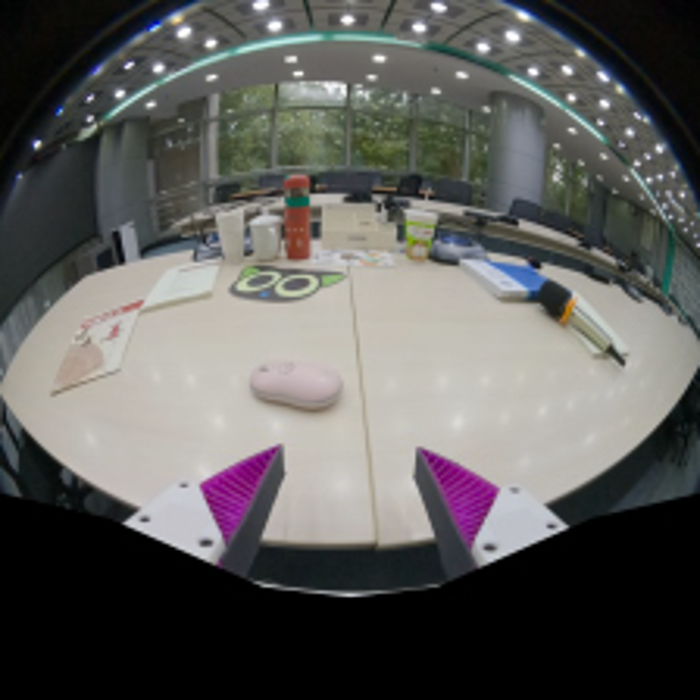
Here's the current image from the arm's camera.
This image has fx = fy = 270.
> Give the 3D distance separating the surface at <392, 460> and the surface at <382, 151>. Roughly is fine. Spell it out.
two hundred twenty inches
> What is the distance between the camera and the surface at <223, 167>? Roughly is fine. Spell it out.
one hundred fifty-three inches
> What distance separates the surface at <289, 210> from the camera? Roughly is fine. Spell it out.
twenty-three inches
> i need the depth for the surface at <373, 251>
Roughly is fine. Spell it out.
twenty-nine inches
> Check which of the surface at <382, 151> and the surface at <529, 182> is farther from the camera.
the surface at <382, 151>
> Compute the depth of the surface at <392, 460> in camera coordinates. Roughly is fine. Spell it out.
nine inches
